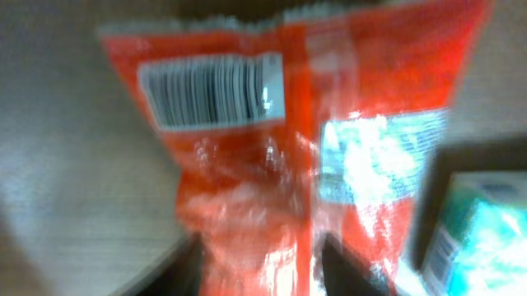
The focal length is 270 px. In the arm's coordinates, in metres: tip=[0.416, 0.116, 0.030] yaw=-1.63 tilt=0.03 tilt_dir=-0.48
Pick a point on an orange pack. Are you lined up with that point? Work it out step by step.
Orange pack: at (293, 108)
Where the gripper would land: (260, 209)
Error right in the picture ≈ 0.012 m
Error up in the picture ≈ 0.045 m
Picture right, in the arm's axes = (cos(yaw), sin(yaw)) = (cos(-1.63), sin(-1.63)) = (-0.059, -0.998)
Picture up, in the arm's axes = (-sin(yaw), cos(yaw)) = (0.998, -0.059)
Move = error right × picture right + error up × picture up = 0.012 × (-0.059, -0.998) + 0.045 × (0.998, -0.059) = (0.044, -0.015) m
New position = tip + move = (0.416, 0.116) + (0.044, -0.015) = (0.460, 0.101) m
Distance to move = √(0.044² + (-0.015)²) = 0.046 m
Lined up (within 0.02 m)? 0.046 ≥ 0.02, so no
